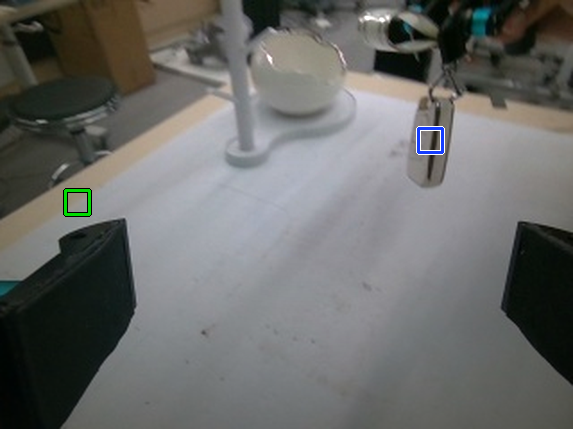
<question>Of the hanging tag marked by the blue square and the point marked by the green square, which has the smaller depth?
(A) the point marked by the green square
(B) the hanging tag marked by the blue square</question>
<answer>(B) the hanging tag marked by the blue square</answer>
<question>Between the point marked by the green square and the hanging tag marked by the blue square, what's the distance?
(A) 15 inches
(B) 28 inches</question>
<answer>(A) 15 inches</answer>
